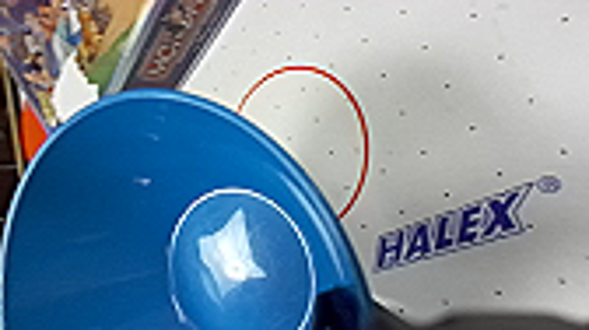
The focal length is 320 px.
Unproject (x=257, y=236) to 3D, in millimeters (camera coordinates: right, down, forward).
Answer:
(-18, 36, 158)

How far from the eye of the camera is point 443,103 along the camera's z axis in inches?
6.40

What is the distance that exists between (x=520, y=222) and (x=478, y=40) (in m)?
0.09

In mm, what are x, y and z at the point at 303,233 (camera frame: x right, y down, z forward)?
(4, 30, 141)

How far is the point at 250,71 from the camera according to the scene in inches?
9.52

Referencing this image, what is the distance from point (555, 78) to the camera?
13.5cm

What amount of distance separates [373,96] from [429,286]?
109mm

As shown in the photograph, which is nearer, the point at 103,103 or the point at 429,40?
the point at 103,103

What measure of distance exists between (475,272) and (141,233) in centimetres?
17.1

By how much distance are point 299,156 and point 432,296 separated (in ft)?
0.37

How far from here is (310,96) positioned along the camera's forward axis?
21.1 centimetres

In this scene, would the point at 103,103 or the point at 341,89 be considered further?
the point at 341,89

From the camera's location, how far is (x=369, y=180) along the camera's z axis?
0.19 meters

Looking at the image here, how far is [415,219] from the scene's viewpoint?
0.563ft

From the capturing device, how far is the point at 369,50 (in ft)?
0.61

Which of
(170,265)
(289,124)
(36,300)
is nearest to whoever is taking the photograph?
(36,300)

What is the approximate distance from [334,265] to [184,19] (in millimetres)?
228

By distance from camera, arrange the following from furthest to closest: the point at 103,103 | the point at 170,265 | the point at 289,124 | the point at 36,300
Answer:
the point at 289,124, the point at 170,265, the point at 36,300, the point at 103,103

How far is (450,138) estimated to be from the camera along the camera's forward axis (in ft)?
0.53

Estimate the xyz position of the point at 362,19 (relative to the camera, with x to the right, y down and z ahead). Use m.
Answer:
(0.041, -0.087, 0.189)

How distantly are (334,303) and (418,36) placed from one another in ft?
0.49

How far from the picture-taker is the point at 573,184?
13.2 centimetres

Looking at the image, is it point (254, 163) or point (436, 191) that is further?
point (436, 191)
